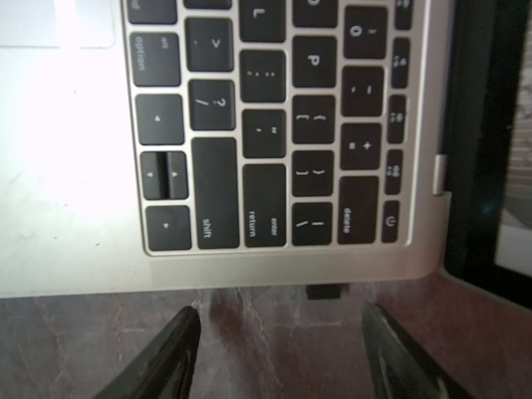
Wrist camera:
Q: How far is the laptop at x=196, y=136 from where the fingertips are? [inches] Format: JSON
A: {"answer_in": 3.0}
